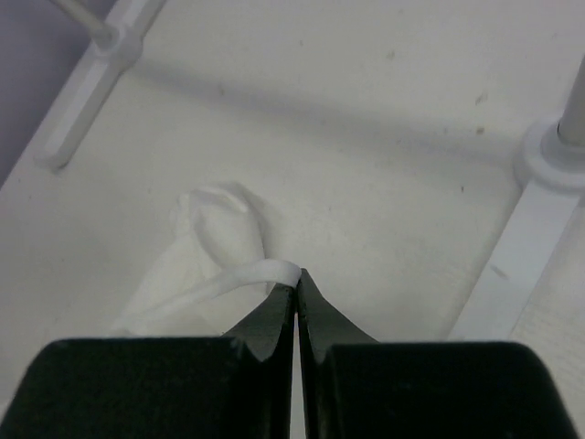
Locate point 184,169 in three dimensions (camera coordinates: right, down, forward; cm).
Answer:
(-12.1, -5.8, 37.6)

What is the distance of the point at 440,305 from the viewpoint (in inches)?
9.47

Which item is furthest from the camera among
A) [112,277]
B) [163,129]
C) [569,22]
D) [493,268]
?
[163,129]

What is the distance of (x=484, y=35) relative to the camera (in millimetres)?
284

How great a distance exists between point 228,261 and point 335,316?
0.214 metres

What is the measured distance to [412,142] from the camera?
0.282 m

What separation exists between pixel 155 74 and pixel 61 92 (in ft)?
0.636

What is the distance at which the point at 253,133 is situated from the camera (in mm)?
351

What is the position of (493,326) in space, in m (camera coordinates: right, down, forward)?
(0.113, 0.059, 0.208)

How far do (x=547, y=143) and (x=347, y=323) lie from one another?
0.198m

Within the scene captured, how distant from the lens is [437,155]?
27.1 centimetres

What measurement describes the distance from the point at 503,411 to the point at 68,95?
63.7 centimetres

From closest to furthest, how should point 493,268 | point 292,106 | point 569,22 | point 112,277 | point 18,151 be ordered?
point 493,268 < point 569,22 < point 292,106 < point 112,277 < point 18,151

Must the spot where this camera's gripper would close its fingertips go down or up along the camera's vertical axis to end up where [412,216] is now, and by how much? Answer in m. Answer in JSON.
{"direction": "up", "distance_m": 0.025}

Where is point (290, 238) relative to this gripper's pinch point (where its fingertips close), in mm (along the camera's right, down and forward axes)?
(-7, -7, 152)

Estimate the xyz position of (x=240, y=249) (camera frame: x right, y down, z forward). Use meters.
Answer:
(-0.048, 0.020, 0.294)

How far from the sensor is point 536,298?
219mm

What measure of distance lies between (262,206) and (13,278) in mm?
359

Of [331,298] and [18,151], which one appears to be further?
[18,151]

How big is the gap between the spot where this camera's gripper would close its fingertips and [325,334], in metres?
0.070

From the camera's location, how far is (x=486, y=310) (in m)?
0.212

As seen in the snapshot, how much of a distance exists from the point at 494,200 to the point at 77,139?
1.607ft

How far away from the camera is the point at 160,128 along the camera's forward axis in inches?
16.19

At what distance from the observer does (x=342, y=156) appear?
0.996 ft

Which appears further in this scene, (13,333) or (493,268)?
(13,333)

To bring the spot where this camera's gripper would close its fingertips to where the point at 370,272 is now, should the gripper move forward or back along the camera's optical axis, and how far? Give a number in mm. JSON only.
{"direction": "forward", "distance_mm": 116}

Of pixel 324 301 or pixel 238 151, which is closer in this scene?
pixel 324 301
